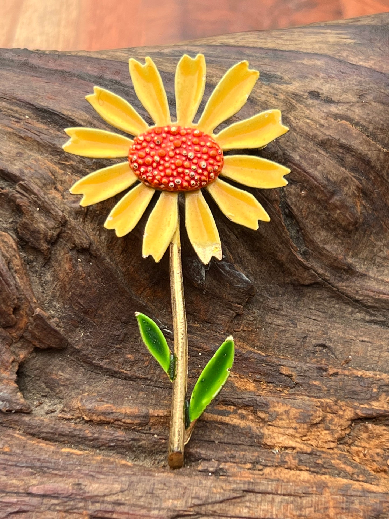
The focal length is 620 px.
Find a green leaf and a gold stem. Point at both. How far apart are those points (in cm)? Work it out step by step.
Green leaf: at (211, 378), depth ~ 11.2 cm
Gold stem: at (180, 356), depth ~ 11.4 cm
Gap in the image plane ~ 0.7 cm
Depth gap = 11.4 - 11.2 = 0.2 cm
Distance = sqrt(gap in the image plane**2 + depth gap**2) = sqrt(0.7**2 + 0.2**2) = 0.7 cm
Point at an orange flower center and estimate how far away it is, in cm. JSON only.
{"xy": [176, 159], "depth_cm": 11.5}
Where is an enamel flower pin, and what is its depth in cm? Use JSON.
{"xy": [175, 175], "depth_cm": 11.5}
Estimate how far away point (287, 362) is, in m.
0.124
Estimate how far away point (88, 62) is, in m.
0.137
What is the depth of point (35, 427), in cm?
11.0
